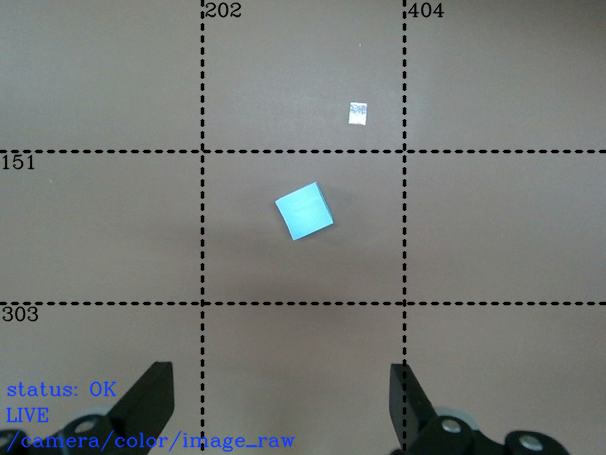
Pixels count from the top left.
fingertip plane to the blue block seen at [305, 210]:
347 mm.
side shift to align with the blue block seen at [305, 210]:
Right: 9 mm.
